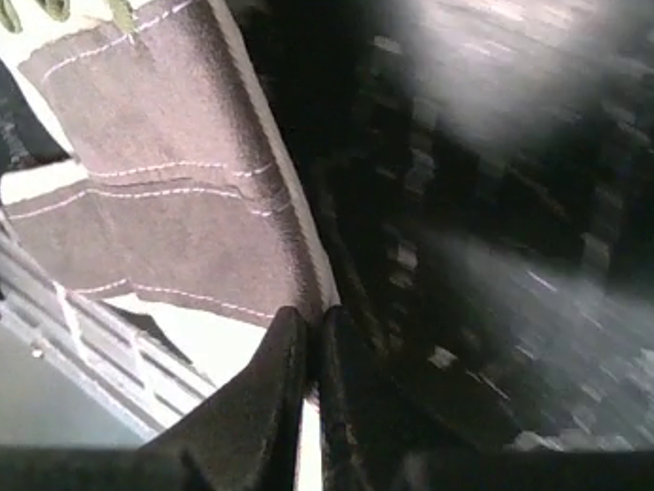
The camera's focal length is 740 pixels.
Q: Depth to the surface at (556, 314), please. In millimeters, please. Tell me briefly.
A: The camera sees the surface at (556, 314) at a depth of 146 millimetres.
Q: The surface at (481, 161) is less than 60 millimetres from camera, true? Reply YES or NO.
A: NO
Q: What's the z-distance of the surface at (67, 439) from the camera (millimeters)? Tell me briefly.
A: The surface at (67, 439) sits 501 millimetres from the camera.
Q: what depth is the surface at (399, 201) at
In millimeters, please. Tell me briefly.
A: The camera sees the surface at (399, 201) at a depth of 155 millimetres.
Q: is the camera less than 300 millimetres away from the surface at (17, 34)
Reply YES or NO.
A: YES
